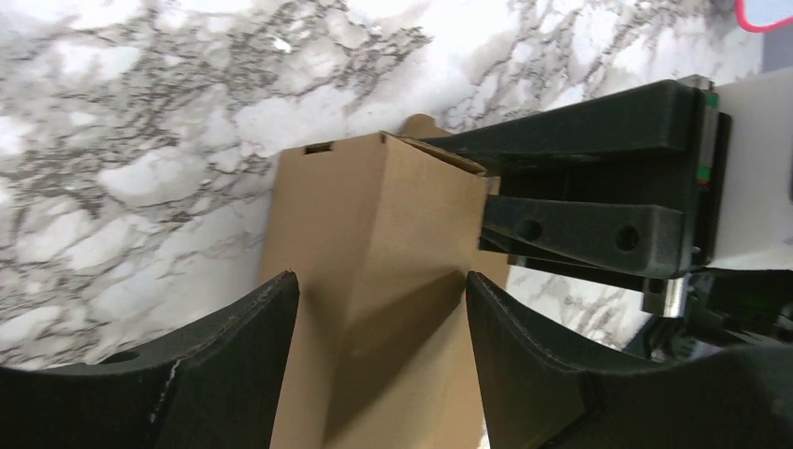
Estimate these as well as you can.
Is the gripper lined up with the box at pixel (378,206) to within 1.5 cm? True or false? false
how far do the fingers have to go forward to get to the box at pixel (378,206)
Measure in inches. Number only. 0.2
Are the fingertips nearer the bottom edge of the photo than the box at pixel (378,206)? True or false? true
